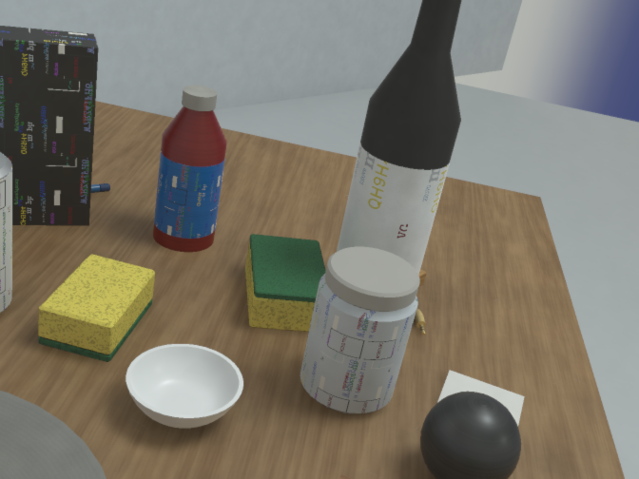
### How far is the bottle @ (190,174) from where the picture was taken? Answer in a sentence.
The bottle @ (190,174) sits about 72.1 cm away.

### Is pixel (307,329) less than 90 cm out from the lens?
yes

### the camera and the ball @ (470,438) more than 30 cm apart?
yes

